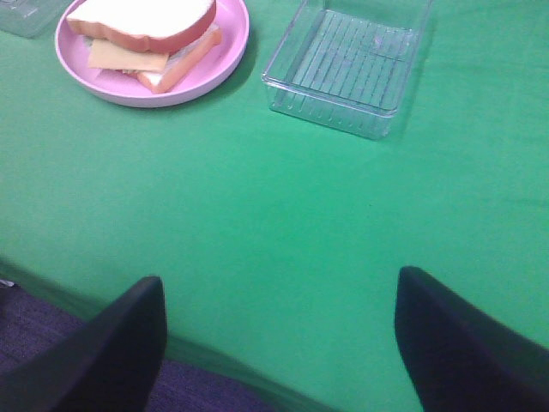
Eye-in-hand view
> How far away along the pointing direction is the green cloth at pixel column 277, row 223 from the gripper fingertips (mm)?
246 millimeters.
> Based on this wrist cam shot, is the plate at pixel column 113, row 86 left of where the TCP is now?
Yes.
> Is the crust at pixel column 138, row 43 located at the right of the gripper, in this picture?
No.
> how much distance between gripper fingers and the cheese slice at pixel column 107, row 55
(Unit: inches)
16.2 inches.
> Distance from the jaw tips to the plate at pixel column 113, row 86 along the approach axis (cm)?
36.4 centimeters.
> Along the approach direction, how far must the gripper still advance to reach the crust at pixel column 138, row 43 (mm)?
349 millimeters.
